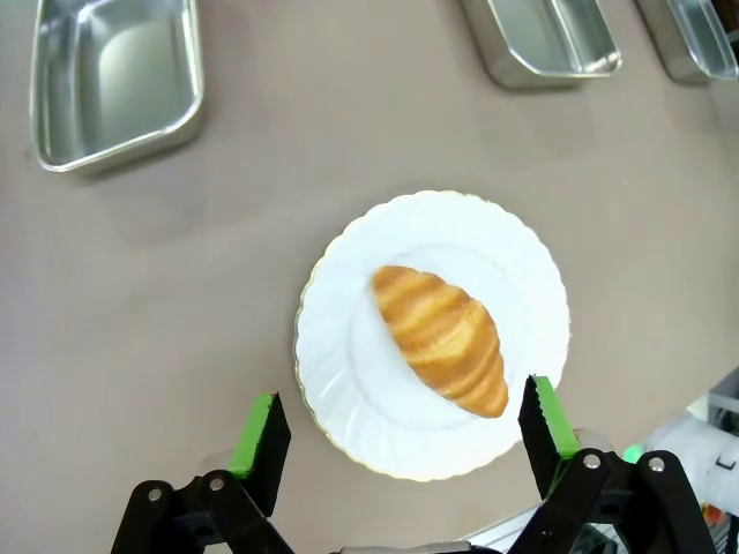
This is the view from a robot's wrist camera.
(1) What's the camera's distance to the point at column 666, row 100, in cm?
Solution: 36.4cm from the camera.
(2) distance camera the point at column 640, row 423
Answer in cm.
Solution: Estimated at 37.6cm.
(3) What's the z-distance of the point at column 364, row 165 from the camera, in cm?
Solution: Looks like 30.2cm.
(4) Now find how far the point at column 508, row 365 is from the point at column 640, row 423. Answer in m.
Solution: That's roughly 0.212m.
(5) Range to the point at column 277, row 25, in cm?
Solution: The depth is 28.2cm.
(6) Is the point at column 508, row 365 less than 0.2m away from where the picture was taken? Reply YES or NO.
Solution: NO
